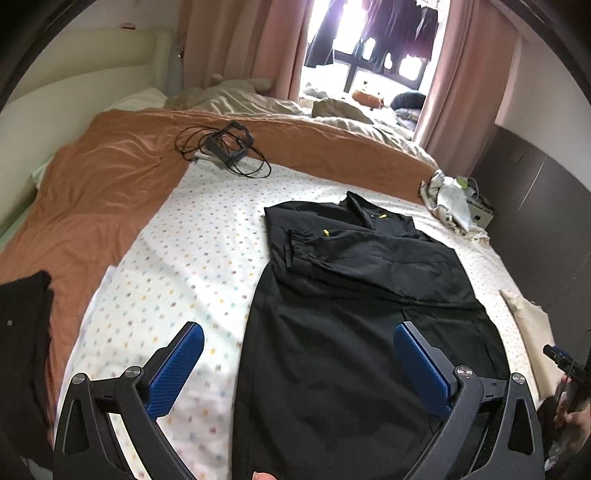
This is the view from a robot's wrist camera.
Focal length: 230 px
<question>What's the range from the camera to pixel (x=296, y=73)?
A) 3253 mm
B) 1862 mm
C) 1066 mm
D) 610 mm</question>
<answer>C</answer>
<question>Tell which is farther away: pixel (x=236, y=164) or the black garment @ (x=355, y=295).
A) the black garment @ (x=355, y=295)
B) pixel (x=236, y=164)</question>
<answer>B</answer>
<question>does pixel (x=115, y=185) sit closer to the lens than pixel (x=348, y=303) does
A) No
B) Yes</question>
<answer>A</answer>
<question>I want to know how far pixel (x=236, y=164) is from pixel (x=297, y=418).
A) 319 mm
B) 1333 mm
C) 652 mm
D) 2724 mm</question>
<answer>C</answer>
<question>What depth does the camera see the dotted white sheet @ (x=192, y=251) at?
A) 389 mm
B) 855 mm</question>
<answer>A</answer>
<question>If I'm looking through this camera, how far away is the orange blanket @ (x=111, y=177)?
A) 1236 mm
B) 731 mm
C) 433 mm
D) 256 mm</question>
<answer>C</answer>
<question>Can you tell me which is farther away, pixel (x=149, y=271) or pixel (x=439, y=147)?
A) pixel (x=439, y=147)
B) pixel (x=149, y=271)</question>
<answer>A</answer>
